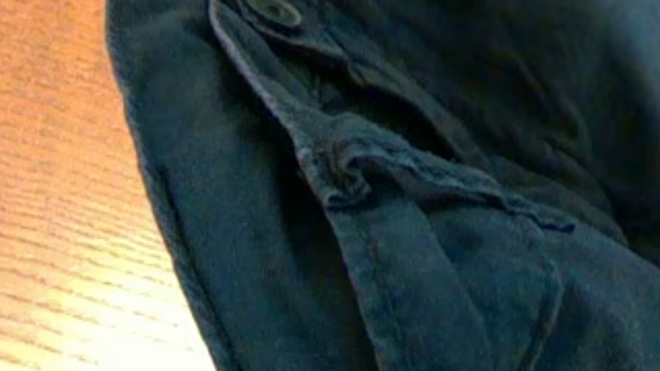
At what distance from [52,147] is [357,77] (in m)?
0.106

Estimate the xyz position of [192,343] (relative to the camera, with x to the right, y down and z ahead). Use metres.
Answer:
(-0.049, 0.057, 0.247)

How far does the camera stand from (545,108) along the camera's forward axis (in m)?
0.245

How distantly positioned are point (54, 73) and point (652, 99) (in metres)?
0.215

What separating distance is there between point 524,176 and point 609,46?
5.9 centimetres

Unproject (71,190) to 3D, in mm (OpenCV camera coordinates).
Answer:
(-88, 2, 243)

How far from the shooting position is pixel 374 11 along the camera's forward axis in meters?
0.240

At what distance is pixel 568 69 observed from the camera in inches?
9.63

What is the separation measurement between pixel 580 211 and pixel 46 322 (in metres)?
0.196

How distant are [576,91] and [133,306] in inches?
7.07

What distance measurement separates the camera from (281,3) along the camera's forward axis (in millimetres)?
229

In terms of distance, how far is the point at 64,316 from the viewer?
0.801 ft

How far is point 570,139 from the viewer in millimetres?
246

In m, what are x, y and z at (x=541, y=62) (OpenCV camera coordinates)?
(0.079, -0.046, 0.244)

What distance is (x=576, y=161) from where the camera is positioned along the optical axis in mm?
247

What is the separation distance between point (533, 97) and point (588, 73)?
0.024 meters

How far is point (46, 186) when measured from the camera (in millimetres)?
242

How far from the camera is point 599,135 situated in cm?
24.7
